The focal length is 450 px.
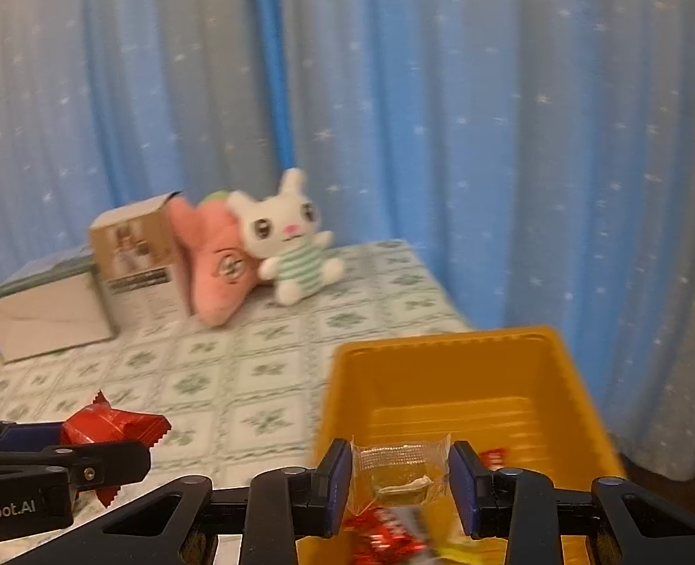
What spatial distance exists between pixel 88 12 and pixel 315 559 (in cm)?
112.1

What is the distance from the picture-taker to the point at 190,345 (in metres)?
0.614

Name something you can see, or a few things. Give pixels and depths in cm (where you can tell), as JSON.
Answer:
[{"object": "clear-wrapped brown candy", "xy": [402, 470]}, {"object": "orange tray", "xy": [444, 348], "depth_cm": 41.9}]

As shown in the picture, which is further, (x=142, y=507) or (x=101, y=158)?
(x=101, y=158)

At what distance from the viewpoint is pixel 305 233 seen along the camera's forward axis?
2.168 feet

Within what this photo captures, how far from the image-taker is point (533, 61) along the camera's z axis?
27.94 inches

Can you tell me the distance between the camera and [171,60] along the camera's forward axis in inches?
32.03

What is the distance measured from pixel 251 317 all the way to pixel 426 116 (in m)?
0.485

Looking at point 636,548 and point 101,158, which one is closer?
point 636,548

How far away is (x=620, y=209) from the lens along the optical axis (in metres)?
0.816

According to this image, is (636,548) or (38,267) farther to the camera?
(38,267)

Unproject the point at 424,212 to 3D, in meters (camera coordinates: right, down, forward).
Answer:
(0.149, -0.140, 0.894)

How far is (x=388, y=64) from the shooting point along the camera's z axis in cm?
76.3

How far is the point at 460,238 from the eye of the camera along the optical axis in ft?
2.975

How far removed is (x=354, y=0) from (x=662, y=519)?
0.817 m

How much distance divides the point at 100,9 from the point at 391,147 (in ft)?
2.433

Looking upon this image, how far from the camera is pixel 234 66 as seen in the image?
0.734 metres

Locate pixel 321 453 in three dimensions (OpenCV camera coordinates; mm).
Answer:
(-20, 119, 307)
